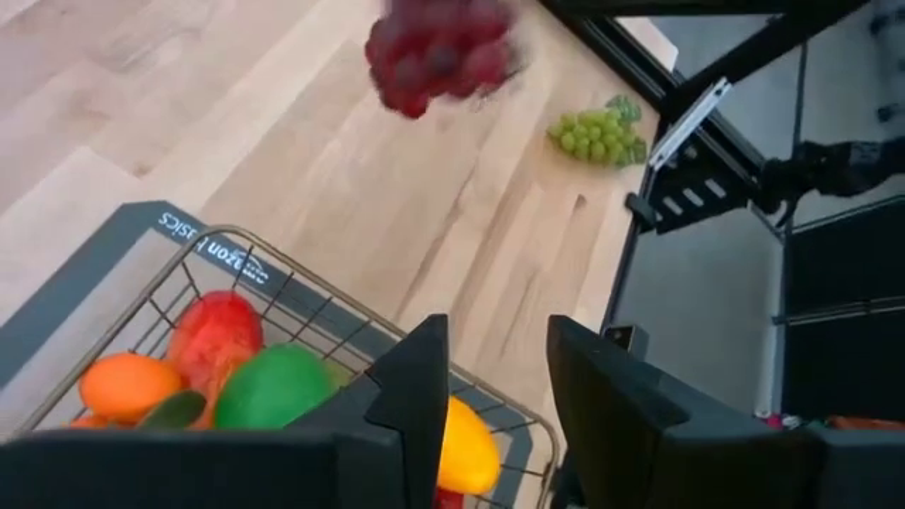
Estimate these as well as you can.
How far must the arm move sideways so the gripper is aligned with the leaf at <177, 412>? Left by 15.4 centimetres.
How far should the end effector advance along its axis to be level with the leaf at <177, 412>? 9.5 centimetres.
Vertical misalignment, gripper frame, to the leaf at <177, 412>: how much and which way? Down by 9.8 centimetres.
